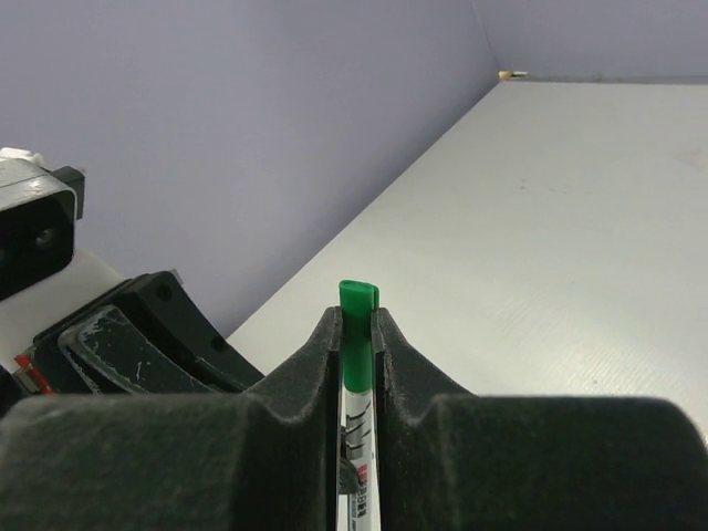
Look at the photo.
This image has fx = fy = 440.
From the lens, the spot at <566, 122> is about 603 millimeters away.
The camera's distance to the spot at <529, 145> comes out to 610 millimeters.
The estimated depth of the spot at <235, 137> from the camera is 622 millimeters.
